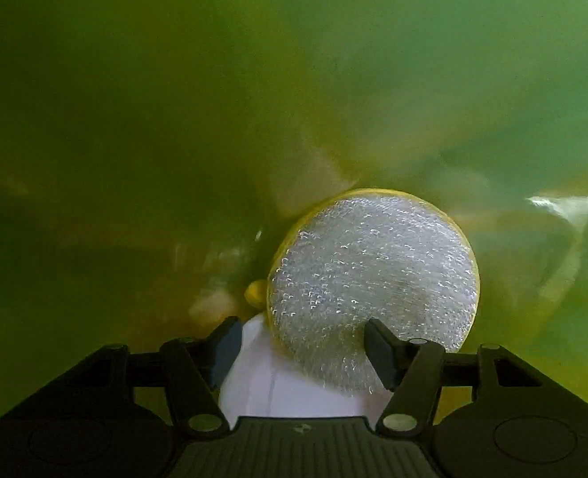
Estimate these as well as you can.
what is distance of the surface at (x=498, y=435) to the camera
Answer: 4.5 cm
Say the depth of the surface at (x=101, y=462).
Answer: 3.9 cm
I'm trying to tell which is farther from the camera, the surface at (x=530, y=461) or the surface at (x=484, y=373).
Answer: The surface at (x=484, y=373)
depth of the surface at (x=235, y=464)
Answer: 4.5 cm
